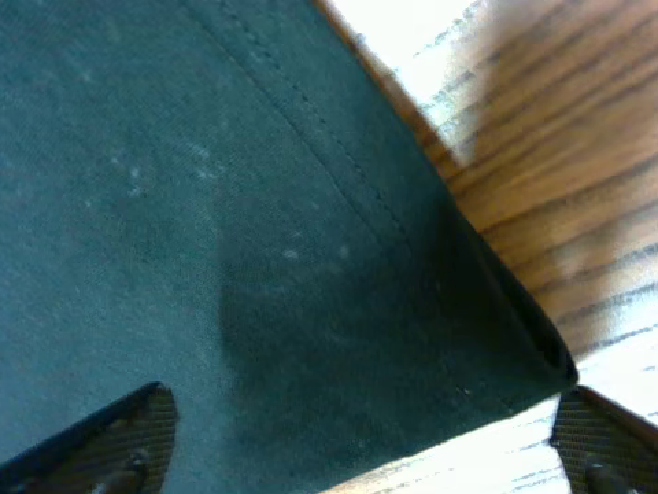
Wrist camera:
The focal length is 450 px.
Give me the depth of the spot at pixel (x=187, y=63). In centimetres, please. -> 9.0 centimetres
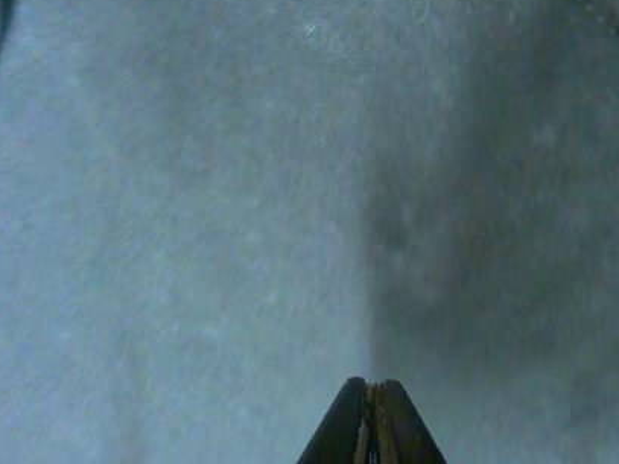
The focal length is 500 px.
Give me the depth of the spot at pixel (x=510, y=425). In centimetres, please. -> 12.6 centimetres
